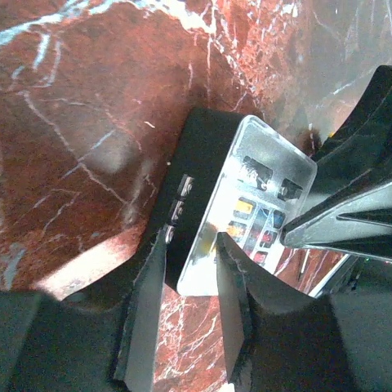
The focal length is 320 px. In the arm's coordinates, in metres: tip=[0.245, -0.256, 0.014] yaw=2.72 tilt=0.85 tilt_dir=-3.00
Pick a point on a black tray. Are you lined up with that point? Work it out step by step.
Black tray: pixel (203, 151)
Going straight down, the gripper lands at: (178, 235)
Gap right in the image ≈ 0.018 m
Gap up in the image ≈ 0.036 m
Image right, in the arm's axes = (cos(yaw), sin(yaw)) = (cos(2.72), sin(2.72)) = (-0.912, 0.409)
Image up, in the arm's axes = (-sin(yaw), cos(yaw)) = (-0.409, -0.912)
Move = gap right · image right + gap up · image up = 0.018 · (-0.912, 0.409) + 0.036 · (-0.409, -0.912) = (-0.031, -0.025) m
New position = tip + move = (0.245, -0.256) + (-0.031, -0.025) = (0.214, -0.281) m
Distance to move = √((-0.031)² + (-0.025)²) = 0.040 m
Lined up (within 0.02 m)? 0.040 ≥ 0.02, so no
